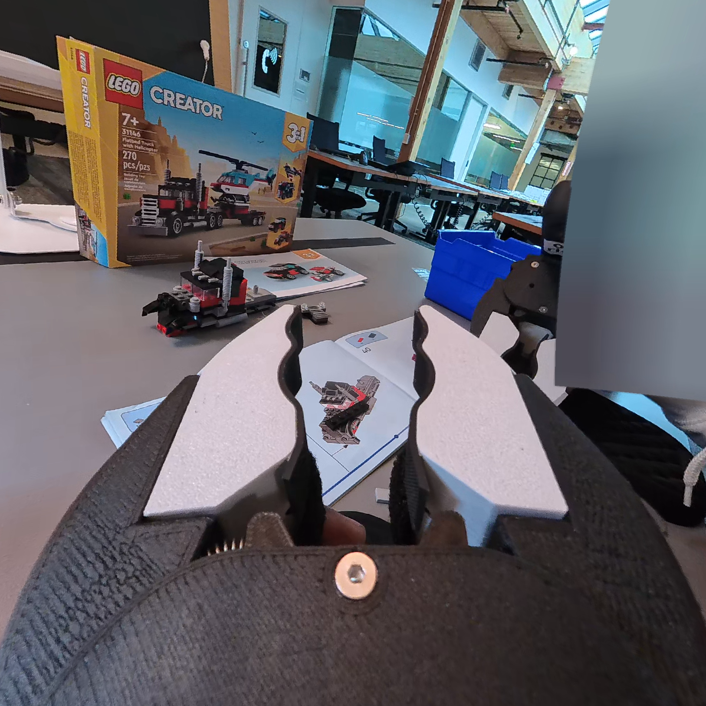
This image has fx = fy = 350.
Estimate the camera's range to the point at [266, 329]. A rough figure will do. Write numbers in words.
eleven centimetres

Estimate the camera's range to the point at [330, 324]. A rough figure will do. Write numbers in words.
thirty-eight centimetres

Estimate the camera's range to the point at [333, 17]. A rough figure will do. Write numbers in words.
four hundred fifty-nine centimetres

Estimate the camera's range to the point at [402, 296]. A rough figure will do. Write numbers in words.
fifty-three centimetres

Estimate the camera's range to the point at [145, 149]. A rough figure will do. Write numbers in words.
thirty-three centimetres

Estimate the camera's range to the point at [164, 482]. A rough figure will do. Write numbers in words.
seven centimetres

